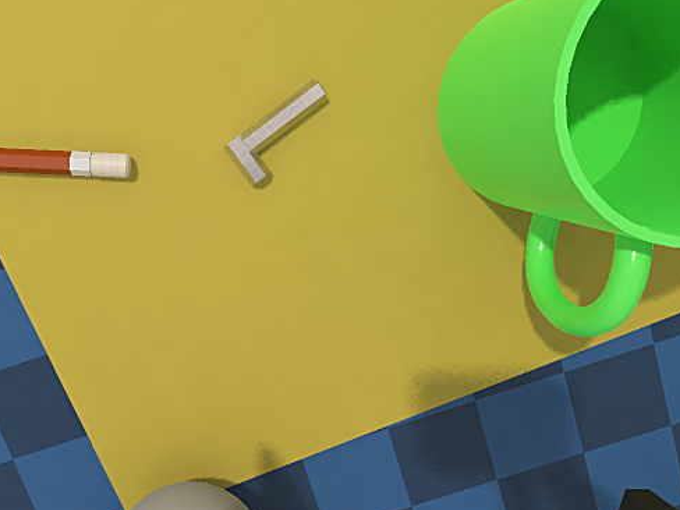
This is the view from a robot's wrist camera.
Figure out the distance from the fingertips to the mug. Round it. Answer in a sentence.
The gap between the jaw tips and the mug is about 23 cm.
How far should you strafe to line up with the spot at (20, 148)? Round it. Answer in a sentence.
Seen from the wrist camera, the spot at (20, 148) is offset from the fingertips by 9 cm to the left.
Lining up with the spot at (39, 165) — what's the left/right and up/down move for the gripper? Round it. Answer in a sentence.
To line the gripper up with the spot at (39, 165), it should move 9 cm to the left and 1 cm up.
Using the camera on my hand, how far up or down is the hex key from where I point? Round it. Answer in a sentence.
In the tool frame, the up-or-down offset from the tool line to the hex key is 2 cm up.
How far forward, along the gripper's axis, is the hex key from the tips of the jaws? Round it. Answer in a sentence.
The gripper's remaining advance to be level with the hex key is 18 cm.
Distance the end effector must still advance to draw even with the spot at (20, 148)? Round it. Answer in a sentence.
Projected onto the approach axis, the distance from the fingertips to the spot at (20, 148) comes to 18 cm.
